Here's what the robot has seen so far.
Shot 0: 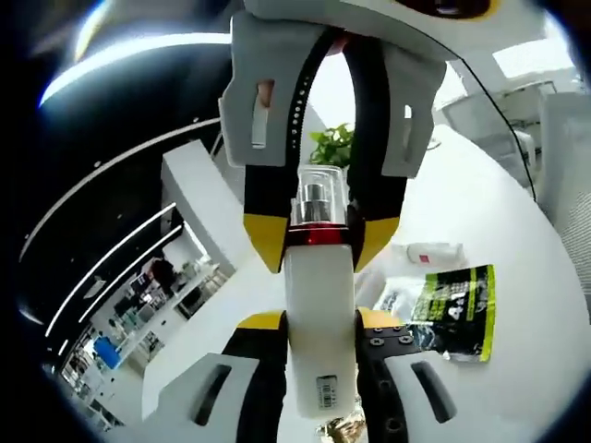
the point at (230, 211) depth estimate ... 263.9 cm.
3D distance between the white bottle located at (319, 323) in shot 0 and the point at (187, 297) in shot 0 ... 326.8 cm.
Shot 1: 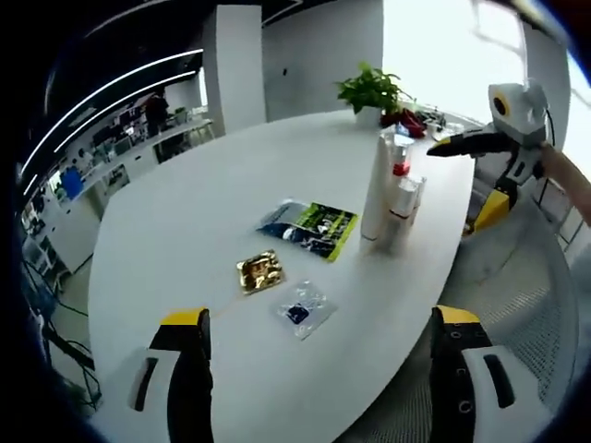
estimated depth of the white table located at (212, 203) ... 42.0 cm.
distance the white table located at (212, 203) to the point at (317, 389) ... 42.8 cm.
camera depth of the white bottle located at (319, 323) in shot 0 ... 9.7 cm.
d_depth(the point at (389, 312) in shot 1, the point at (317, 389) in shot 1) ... 6.6 cm.
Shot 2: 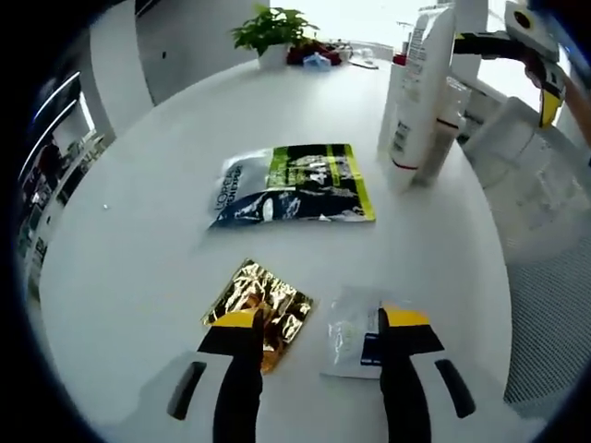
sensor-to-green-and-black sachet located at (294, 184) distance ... 18.8 cm.
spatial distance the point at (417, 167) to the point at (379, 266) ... 9.8 cm.
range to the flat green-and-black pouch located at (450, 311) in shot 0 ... 16.0 cm.
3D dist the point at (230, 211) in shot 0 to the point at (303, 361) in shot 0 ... 284.0 cm.
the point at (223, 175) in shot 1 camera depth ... 53.0 cm.
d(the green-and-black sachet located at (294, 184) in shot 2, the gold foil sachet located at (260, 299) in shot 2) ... 11.2 cm.
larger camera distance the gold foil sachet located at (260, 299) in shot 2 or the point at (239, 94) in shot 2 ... The point at (239, 94) in shot 2.
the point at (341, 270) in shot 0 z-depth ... 9.9 cm.
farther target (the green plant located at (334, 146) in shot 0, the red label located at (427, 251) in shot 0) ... The green plant.
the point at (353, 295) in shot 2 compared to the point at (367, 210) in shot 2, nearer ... The point at (353, 295) in shot 2.
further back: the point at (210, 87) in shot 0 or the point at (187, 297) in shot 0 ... The point at (187, 297) in shot 0.
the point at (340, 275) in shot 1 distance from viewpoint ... 27.0 cm.
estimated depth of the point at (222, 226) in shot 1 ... 35.6 cm.
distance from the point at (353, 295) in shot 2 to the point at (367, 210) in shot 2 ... 7.8 cm.
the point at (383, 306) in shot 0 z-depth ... 23.6 cm.
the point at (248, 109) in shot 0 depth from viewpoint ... 6.1 cm.
